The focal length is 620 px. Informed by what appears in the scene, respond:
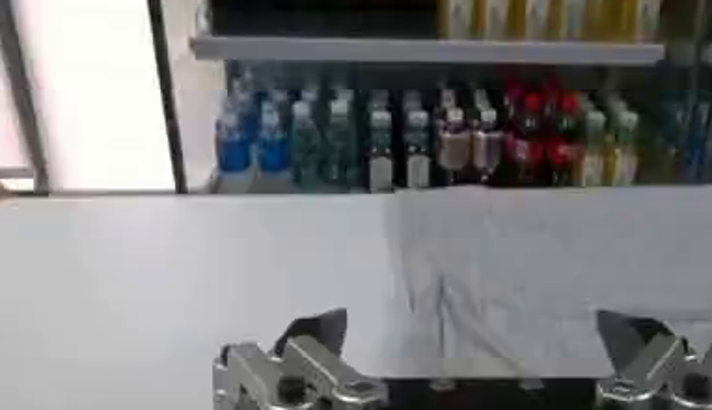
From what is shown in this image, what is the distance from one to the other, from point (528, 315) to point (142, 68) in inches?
68.96

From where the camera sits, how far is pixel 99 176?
1.997 meters

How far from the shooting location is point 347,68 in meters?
1.363

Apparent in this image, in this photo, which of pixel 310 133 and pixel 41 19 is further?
pixel 41 19

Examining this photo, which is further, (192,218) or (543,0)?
(543,0)

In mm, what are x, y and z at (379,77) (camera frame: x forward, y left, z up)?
(1363, -55, 285)

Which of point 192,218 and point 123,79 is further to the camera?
point 123,79

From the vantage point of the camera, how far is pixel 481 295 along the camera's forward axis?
0.318 metres

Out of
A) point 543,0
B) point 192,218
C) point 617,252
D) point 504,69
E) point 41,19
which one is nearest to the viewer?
point 617,252

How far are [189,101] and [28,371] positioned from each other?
0.918 meters

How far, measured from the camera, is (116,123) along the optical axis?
1.920 meters

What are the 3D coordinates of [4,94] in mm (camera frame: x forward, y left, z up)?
(1858, 983, 317)

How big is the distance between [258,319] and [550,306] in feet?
0.476

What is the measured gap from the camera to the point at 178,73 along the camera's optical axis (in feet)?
3.609

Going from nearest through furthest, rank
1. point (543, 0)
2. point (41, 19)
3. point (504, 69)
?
point (543, 0), point (504, 69), point (41, 19)

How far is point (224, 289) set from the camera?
33.1 centimetres

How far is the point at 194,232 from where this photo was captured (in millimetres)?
384

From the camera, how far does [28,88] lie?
1842mm

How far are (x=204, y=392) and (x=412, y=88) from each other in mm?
1153

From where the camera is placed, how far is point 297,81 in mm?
1356

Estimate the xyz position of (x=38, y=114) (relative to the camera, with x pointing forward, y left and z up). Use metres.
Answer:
(1.899, 0.911, 0.266)

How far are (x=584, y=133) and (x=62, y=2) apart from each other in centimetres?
144.1

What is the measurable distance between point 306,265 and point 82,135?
1.782 m
